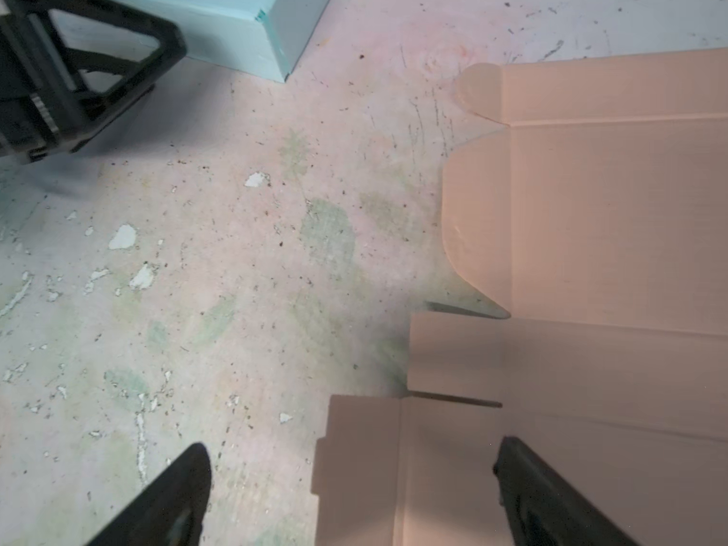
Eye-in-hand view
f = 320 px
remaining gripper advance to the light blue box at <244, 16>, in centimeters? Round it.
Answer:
18 centimeters
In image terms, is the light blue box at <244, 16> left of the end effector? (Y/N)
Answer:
Y
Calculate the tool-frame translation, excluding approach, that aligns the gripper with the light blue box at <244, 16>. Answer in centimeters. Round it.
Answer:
6 centimeters to the left / 13 centimeters up
